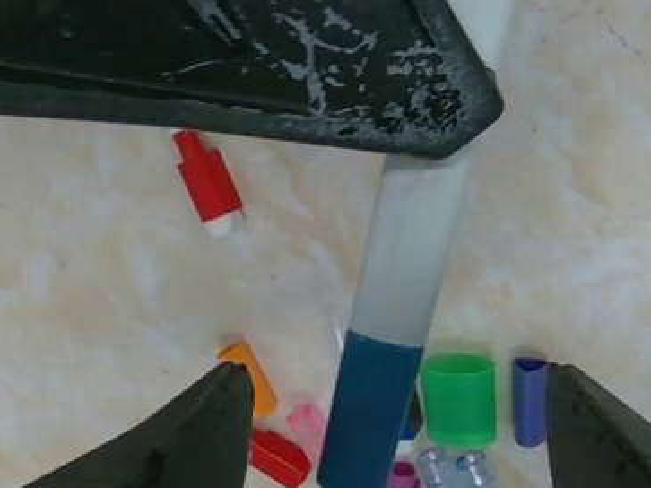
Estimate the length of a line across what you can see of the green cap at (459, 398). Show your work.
True size ≈ 3.3 cm
Opposite edges: (459, 354), (459, 445)
Apparent size = 445 − 354 = 91 px
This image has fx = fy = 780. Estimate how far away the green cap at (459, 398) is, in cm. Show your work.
Depth = focal length × true size ÷ apparent size = 780 × 3.3 ÷ 91 = 28.3 cm
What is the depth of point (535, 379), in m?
0.265
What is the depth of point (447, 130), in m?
0.105
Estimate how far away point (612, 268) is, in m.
0.253
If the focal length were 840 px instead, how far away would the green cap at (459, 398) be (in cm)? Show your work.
Depth = focal length × true size ÷ apparent size = 840 × 3.3 ÷ 91 = 30.5 cm
